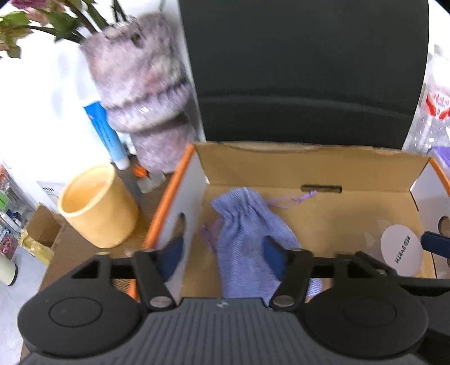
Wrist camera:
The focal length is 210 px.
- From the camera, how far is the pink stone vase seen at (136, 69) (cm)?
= 19.9
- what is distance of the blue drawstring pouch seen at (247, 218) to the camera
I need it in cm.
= 21.8
